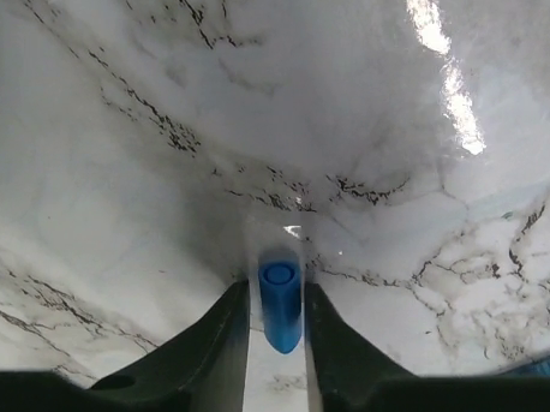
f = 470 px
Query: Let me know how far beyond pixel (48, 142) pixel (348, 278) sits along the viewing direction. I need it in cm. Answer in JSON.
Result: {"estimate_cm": 2.7}
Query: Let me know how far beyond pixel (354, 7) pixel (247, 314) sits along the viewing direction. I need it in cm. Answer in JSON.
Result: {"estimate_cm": 4.5}
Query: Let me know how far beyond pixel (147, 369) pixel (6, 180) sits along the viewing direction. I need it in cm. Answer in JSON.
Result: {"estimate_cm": 4.5}
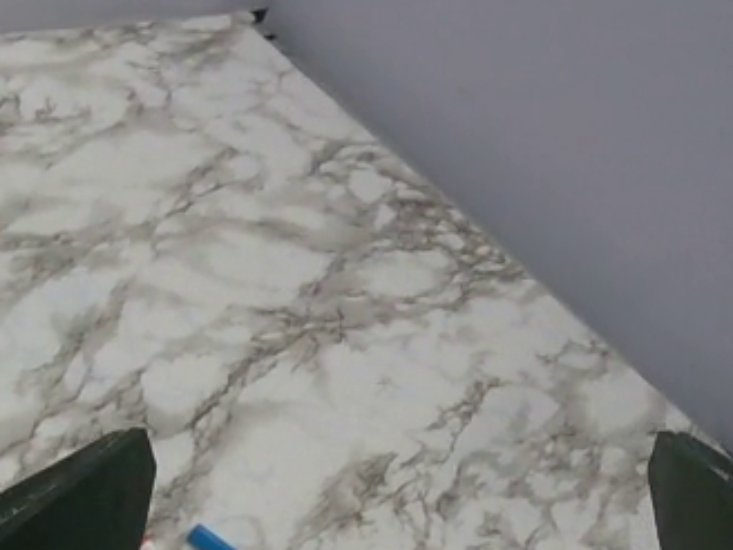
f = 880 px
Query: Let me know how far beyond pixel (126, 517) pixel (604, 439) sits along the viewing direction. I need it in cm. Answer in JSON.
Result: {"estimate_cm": 58.3}
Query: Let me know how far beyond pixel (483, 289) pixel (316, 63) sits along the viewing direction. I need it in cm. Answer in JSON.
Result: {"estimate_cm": 21.9}
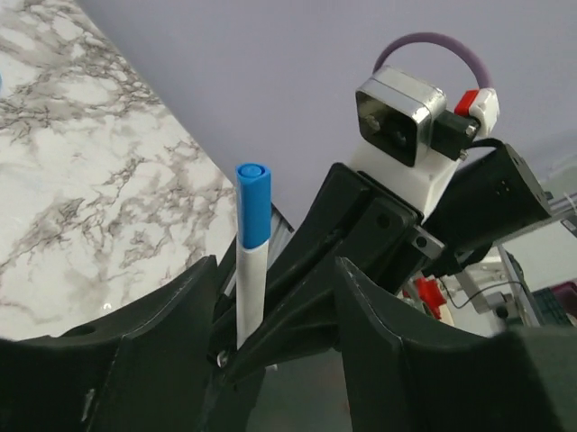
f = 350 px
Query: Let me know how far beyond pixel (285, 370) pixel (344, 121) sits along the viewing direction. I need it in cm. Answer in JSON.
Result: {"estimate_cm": 9.8}
